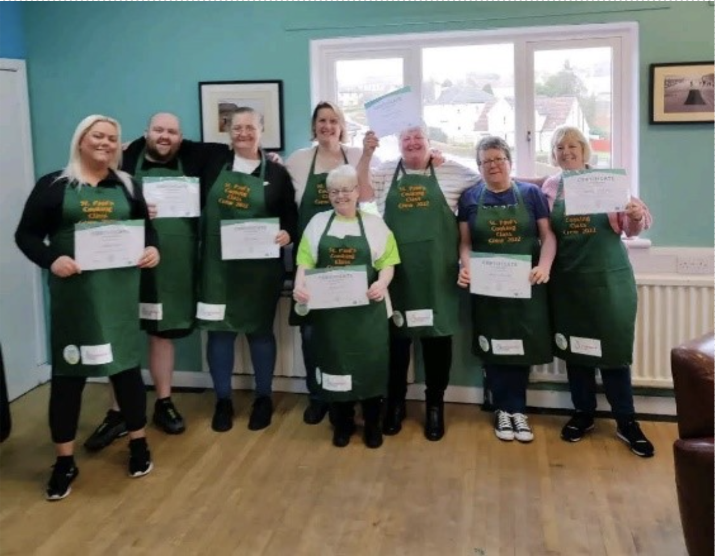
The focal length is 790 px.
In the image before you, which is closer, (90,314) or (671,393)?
(90,314)

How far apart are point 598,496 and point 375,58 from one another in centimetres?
224

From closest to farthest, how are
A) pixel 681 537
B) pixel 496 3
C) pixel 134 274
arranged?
1. pixel 681 537
2. pixel 134 274
3. pixel 496 3

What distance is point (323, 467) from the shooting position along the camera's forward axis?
3.06 meters

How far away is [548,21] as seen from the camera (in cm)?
349

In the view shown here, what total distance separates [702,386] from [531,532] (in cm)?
80

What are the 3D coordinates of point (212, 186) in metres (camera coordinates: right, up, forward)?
(-0.61, 0.39, 3.31)

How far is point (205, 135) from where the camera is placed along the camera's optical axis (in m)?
3.88

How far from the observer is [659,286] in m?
3.40

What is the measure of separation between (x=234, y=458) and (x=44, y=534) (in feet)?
2.62

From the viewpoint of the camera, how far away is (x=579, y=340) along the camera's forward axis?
10.3ft

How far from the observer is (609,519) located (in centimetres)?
259

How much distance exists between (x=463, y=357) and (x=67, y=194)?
1934mm

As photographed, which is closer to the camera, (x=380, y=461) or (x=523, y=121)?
(x=380, y=461)

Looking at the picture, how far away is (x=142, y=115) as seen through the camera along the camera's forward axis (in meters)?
3.95

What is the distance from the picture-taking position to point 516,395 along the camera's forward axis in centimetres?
338

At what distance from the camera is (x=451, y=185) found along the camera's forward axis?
3238 millimetres

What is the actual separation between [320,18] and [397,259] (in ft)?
4.35

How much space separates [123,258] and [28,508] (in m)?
0.94

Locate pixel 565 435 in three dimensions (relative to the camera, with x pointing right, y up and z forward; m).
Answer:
(0.86, -0.66, 3.28)

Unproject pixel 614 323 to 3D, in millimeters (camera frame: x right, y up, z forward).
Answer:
(999, -179, 3066)

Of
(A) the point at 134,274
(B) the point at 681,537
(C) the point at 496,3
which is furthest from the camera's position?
(C) the point at 496,3

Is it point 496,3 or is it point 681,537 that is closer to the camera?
point 681,537
